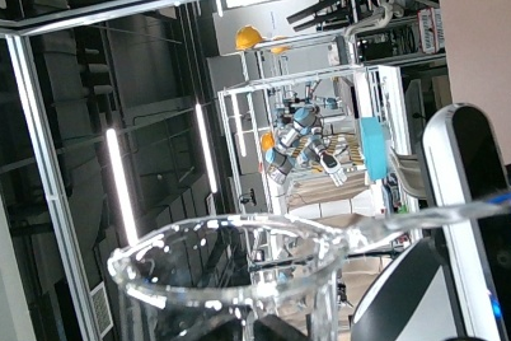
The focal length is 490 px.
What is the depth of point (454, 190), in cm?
19.4
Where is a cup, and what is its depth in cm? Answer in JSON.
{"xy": [229, 303], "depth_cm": 9.7}
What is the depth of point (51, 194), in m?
1.390
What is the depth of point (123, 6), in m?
1.323
